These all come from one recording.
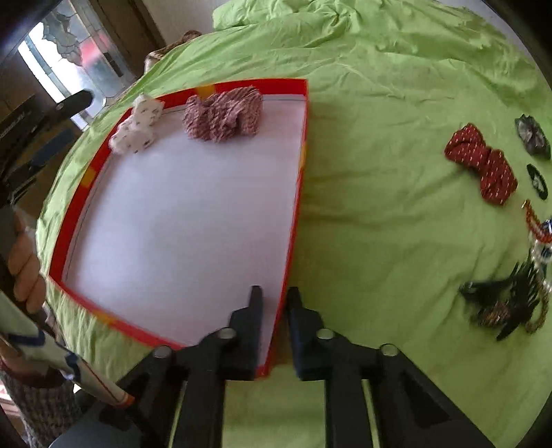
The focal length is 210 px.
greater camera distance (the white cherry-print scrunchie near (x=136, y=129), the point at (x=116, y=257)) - The white cherry-print scrunchie near (x=136, y=129).
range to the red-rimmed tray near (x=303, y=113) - 185 millimeters.
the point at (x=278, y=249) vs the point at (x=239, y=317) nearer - The point at (x=239, y=317).
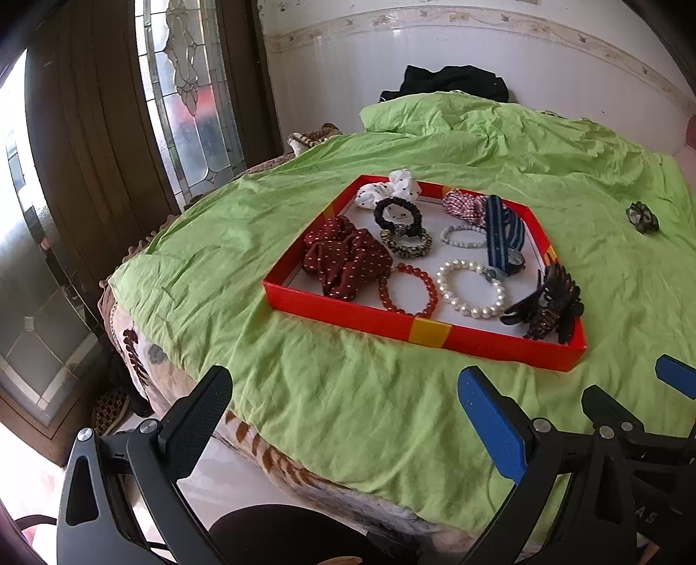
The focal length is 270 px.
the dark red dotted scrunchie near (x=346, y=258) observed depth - 224 millimeters.
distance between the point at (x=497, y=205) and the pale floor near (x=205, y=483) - 770 millimeters.
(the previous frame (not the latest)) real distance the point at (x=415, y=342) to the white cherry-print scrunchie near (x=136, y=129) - 320 millimeters.
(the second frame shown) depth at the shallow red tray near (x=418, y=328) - 177 millimeters.
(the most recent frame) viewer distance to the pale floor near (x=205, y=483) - 460 millimeters.
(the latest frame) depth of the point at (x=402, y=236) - 292 millimeters.
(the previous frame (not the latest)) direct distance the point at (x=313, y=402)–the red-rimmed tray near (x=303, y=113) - 239 millimeters.
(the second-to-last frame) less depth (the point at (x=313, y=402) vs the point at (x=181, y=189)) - The point at (x=313, y=402).
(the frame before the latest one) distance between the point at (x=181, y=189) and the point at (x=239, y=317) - 126 millimeters.
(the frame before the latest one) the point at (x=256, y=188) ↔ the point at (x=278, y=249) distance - 52 millimeters.
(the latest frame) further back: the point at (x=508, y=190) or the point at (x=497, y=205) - The point at (x=508, y=190).
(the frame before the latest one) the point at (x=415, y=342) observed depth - 98 millimeters.
